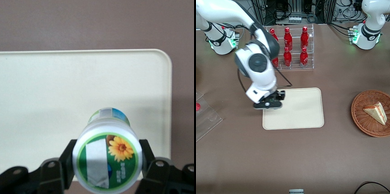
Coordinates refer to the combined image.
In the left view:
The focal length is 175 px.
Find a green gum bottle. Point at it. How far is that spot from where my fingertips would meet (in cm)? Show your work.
Where the fingertips would meet: at (109, 145), depth: about 15.5 cm
Green gum bottle: at (107, 157), depth: about 12.8 cm
Forward = object depth - fingertip depth = 12.8 - 15.5 = -2.7 cm
Right of the fingertips: about 0.0 cm
Down from the fingertips: about -0.1 cm
Distance = sqrt(forward^2 + right^2 + down^2) = sqrt((-2.7)^2 + 0.0^2 + (-0.1)^2) = 2.7 cm
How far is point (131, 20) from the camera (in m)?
0.340
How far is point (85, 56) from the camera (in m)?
0.347
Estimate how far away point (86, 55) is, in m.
0.346
